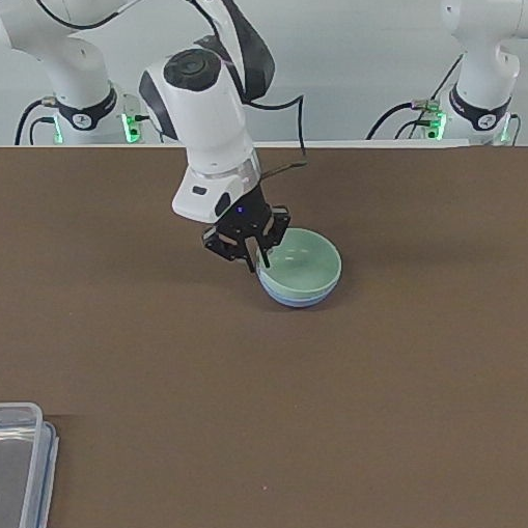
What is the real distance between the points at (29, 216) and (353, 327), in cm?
60.5
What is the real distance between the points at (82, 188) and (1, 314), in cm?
28.6
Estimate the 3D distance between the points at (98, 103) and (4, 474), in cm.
72.7
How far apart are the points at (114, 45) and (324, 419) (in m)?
1.301
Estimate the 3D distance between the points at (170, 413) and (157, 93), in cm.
44.8
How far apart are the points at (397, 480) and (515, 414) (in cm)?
20.8
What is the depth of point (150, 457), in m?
0.889
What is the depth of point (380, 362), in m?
0.983
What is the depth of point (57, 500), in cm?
84.6
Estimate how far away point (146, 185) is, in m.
1.185
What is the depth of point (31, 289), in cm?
104.4
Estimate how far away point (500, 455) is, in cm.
89.9
